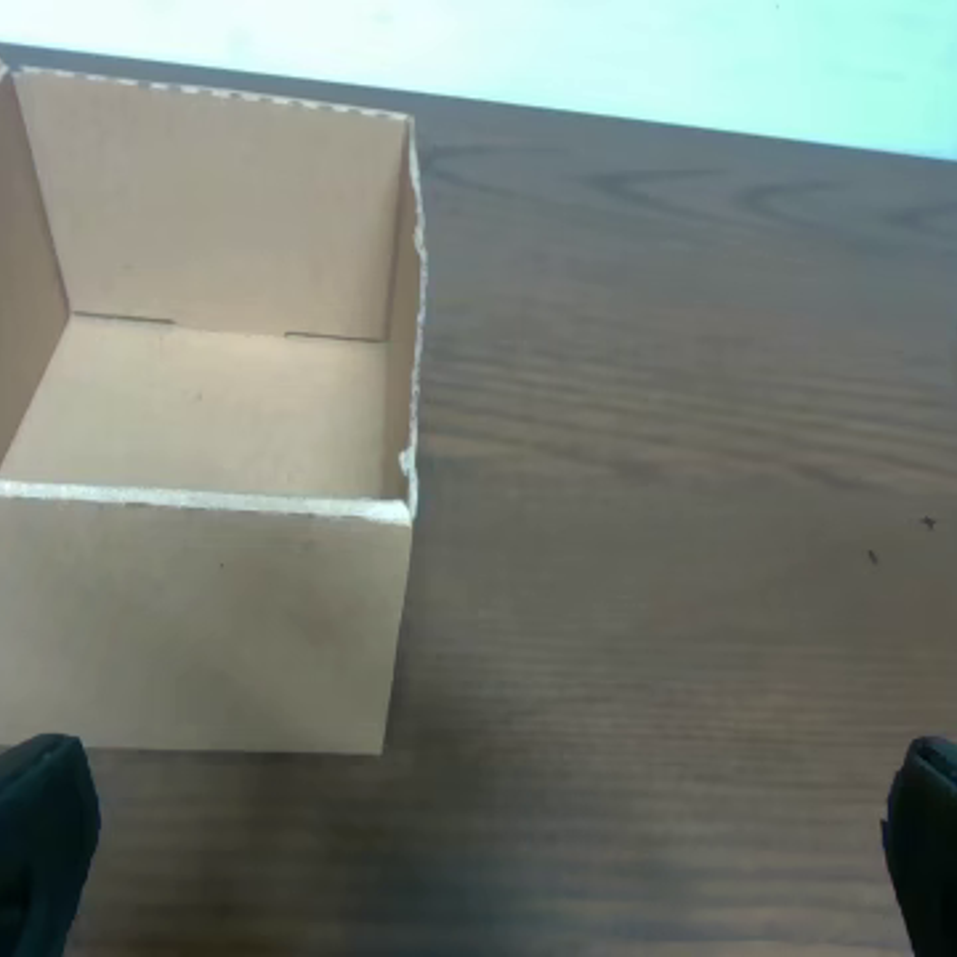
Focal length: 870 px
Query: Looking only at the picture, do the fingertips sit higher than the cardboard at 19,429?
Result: no
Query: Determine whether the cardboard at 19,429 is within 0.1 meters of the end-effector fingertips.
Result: no
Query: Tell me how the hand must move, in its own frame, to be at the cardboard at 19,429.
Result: left by 0.165 meters / down by 0.046 meters / forward by 0.211 meters
